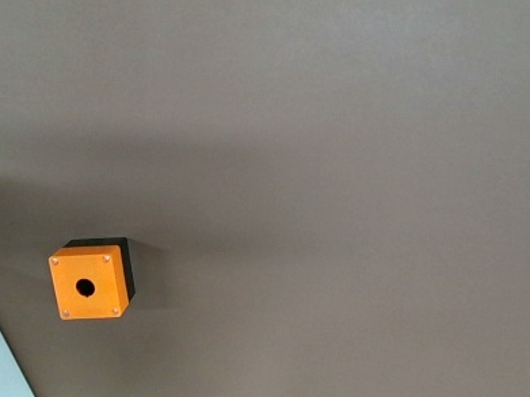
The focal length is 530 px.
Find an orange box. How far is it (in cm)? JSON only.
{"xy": [92, 275], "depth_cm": 59.0}
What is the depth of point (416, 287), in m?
0.662
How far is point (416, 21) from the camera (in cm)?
55.9
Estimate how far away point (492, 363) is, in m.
0.696
